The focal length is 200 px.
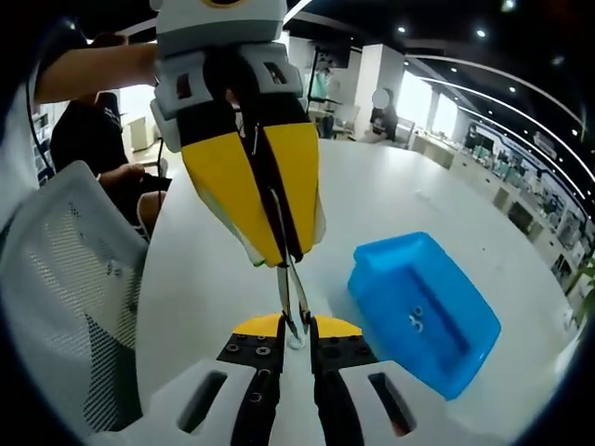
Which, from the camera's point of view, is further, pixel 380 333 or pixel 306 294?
pixel 306 294

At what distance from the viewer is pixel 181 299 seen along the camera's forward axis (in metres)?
0.165

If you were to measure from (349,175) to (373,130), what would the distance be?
2.214m

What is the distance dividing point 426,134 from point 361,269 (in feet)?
11.330

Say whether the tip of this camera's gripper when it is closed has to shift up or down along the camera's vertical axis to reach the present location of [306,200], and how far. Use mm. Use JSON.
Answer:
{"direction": "up", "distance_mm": 71}

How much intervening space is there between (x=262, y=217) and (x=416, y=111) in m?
5.030

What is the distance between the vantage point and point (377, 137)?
6.844 ft

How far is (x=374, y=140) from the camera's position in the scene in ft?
6.886

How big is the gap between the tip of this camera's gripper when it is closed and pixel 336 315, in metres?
0.066

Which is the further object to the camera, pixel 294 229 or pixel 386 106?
pixel 386 106

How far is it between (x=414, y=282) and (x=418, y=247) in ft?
0.147

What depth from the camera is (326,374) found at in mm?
56

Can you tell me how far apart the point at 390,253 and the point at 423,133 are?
3368 millimetres

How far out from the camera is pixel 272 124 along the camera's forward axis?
0.066 m

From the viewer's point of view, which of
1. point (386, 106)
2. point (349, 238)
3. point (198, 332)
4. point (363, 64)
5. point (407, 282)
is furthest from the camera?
point (363, 64)

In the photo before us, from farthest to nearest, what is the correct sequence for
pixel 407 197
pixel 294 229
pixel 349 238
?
pixel 407 197
pixel 349 238
pixel 294 229

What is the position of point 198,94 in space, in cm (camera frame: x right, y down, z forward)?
(-4.3, -5.7, 6.2)

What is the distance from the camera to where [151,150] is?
2.565 meters

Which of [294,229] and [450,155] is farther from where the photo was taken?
[450,155]

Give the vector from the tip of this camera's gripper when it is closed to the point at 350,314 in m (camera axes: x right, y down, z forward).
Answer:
(0.048, 0.025, 0.054)

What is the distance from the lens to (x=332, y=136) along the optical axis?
248.1 centimetres

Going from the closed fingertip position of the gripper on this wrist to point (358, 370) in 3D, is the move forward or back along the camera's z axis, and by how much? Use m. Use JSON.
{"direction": "back", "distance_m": 0.072}

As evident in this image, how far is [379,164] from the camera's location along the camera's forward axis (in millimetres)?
580

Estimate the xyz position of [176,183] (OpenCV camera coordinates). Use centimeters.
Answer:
(-25.6, -9.3, 34.8)

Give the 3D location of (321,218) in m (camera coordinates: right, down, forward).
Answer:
(0.008, -0.003, 0.068)

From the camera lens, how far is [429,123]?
11.455 feet

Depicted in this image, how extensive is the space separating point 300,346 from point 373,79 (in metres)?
4.425
